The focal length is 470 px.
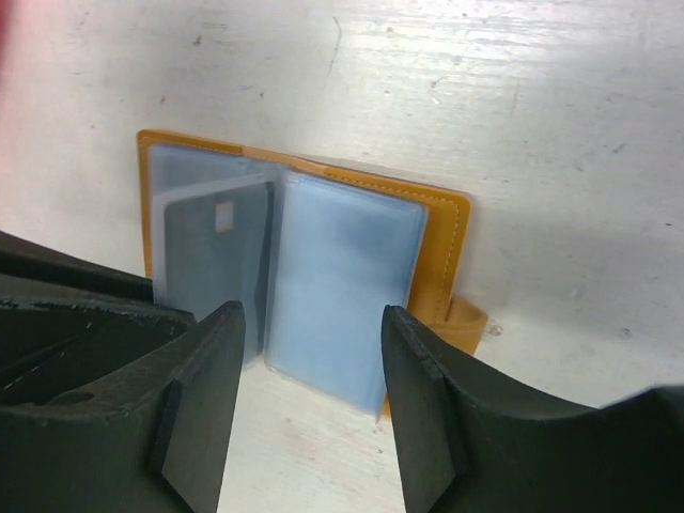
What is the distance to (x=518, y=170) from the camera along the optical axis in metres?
0.165

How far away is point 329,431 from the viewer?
23.8 centimetres

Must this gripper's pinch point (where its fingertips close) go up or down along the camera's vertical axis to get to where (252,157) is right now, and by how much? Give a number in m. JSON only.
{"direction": "up", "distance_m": 0.062}

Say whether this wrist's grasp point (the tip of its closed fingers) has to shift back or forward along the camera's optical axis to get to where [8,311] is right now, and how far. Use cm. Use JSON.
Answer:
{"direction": "back", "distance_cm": 2.5}

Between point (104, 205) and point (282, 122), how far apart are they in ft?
0.411

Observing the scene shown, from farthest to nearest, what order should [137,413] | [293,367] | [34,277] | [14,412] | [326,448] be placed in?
[326,448] → [293,367] → [34,277] → [137,413] → [14,412]

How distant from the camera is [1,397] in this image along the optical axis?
0.132 m

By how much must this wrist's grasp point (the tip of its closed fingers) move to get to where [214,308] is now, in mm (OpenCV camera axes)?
(-41, 3, 35)

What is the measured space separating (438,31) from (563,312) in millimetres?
110

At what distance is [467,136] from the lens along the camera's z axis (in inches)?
6.60

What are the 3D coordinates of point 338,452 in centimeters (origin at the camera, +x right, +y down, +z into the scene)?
(-0.2, 10.2, 24.0)

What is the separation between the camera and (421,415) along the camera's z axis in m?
0.093

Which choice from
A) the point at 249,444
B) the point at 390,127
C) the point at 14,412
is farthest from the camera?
the point at 249,444

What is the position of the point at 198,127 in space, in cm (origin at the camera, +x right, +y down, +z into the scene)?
(-6.7, -6.0, 21.1)

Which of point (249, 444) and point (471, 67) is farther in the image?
point (249, 444)

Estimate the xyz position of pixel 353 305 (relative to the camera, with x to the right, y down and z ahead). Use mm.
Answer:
(4, 20, 193)

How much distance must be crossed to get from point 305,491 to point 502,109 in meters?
0.221

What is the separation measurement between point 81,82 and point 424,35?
176 millimetres

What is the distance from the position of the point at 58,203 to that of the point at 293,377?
17.6 centimetres

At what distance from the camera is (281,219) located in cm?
19.6

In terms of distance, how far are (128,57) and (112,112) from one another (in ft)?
0.099

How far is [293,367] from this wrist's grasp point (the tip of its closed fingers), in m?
0.079

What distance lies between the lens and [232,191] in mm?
174

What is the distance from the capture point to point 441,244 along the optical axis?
0.181 meters

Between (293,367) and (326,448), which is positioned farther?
(326,448)

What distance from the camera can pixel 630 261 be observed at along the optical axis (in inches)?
6.31

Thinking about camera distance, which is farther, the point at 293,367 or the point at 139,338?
the point at 293,367
